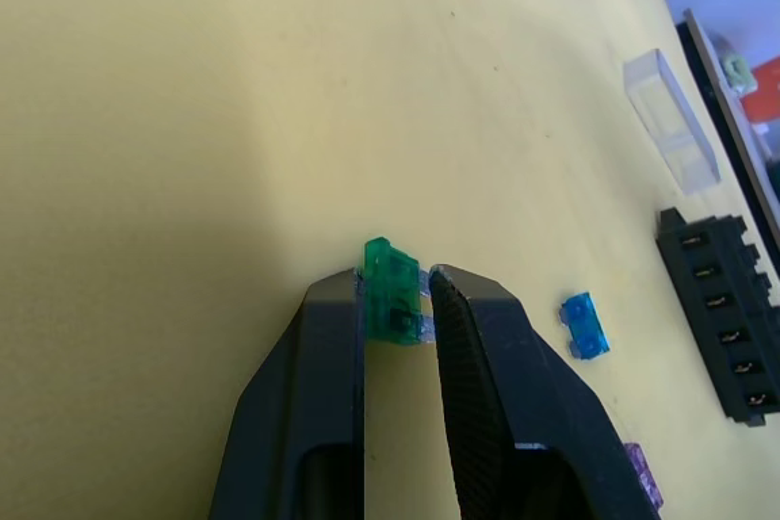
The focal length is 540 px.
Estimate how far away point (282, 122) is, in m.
0.11
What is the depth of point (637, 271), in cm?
22.9
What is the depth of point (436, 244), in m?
0.13
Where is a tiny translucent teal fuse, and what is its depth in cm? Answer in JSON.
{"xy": [588, 344], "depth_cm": 15.8}
